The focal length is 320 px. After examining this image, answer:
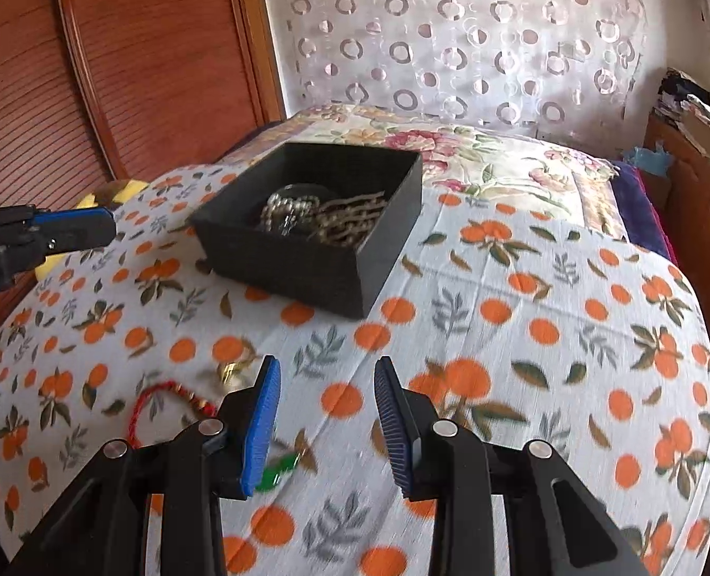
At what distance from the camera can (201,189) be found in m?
0.35

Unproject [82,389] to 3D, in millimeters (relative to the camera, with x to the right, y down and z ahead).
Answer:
(-196, 76, 165)

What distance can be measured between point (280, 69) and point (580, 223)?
2169mm

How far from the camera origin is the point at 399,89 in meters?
1.77

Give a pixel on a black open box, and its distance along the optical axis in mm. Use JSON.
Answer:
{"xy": [298, 258], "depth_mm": 176}

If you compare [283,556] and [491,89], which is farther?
[491,89]

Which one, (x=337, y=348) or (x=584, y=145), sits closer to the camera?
(x=337, y=348)

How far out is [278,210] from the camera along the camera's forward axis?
240mm

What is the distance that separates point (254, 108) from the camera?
1183 millimetres

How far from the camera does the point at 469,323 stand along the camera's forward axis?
0.19 metres

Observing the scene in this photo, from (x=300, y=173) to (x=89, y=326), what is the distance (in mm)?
239

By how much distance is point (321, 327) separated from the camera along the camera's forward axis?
195 millimetres

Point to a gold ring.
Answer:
[229,370]

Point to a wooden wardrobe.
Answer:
(67, 63)

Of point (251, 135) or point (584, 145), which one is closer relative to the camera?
point (251, 135)

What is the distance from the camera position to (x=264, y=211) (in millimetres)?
246

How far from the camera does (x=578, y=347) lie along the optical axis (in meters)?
0.17

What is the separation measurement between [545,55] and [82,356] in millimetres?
2163

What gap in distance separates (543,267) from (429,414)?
0.18 meters

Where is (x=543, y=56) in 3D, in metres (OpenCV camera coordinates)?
(1.102, -1.290, 1.241)
